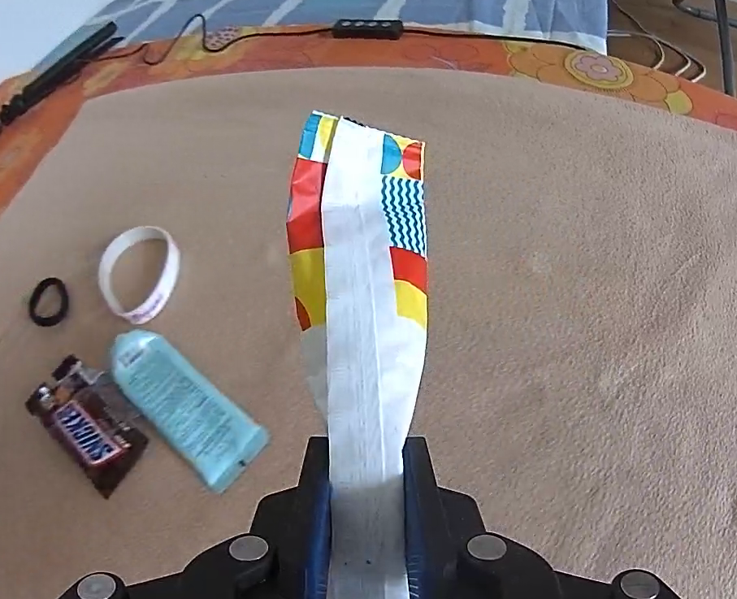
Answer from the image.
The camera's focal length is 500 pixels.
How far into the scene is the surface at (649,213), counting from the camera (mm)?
Around 257 mm
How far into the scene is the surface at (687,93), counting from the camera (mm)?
Around 341 mm
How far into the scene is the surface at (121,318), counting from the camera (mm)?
Around 274 mm
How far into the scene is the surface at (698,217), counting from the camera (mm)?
Around 250 mm
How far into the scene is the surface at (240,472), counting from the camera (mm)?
Around 212 mm
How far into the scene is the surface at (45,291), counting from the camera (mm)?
Around 301 mm
